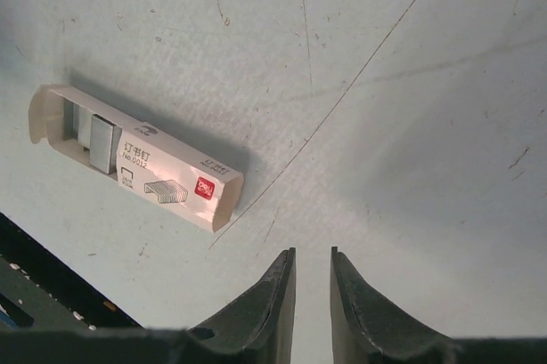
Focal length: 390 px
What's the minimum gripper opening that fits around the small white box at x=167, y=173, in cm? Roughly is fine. 3 cm
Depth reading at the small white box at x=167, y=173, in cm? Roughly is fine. 17 cm
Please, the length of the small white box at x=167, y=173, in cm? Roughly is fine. 10 cm
